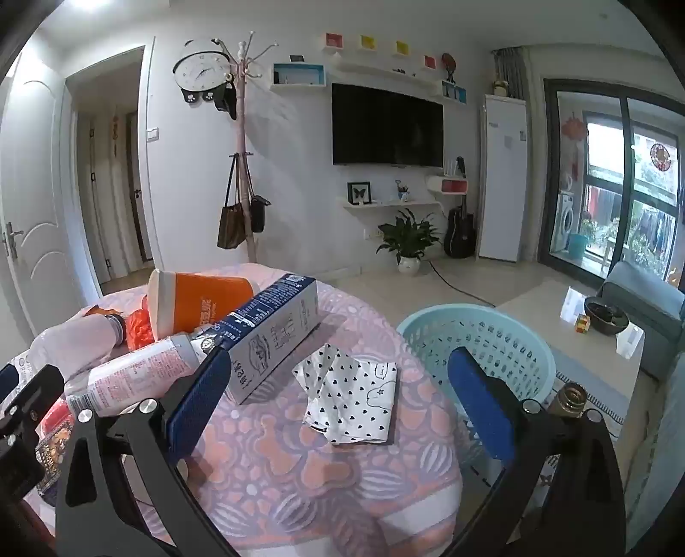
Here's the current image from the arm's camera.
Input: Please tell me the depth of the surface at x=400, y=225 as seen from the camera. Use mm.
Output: about 2000 mm
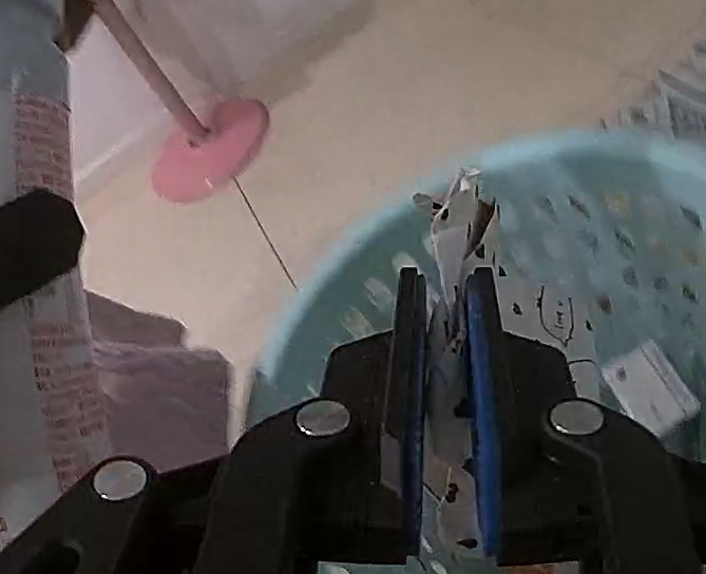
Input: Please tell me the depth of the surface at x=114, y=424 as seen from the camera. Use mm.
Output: about 236 mm
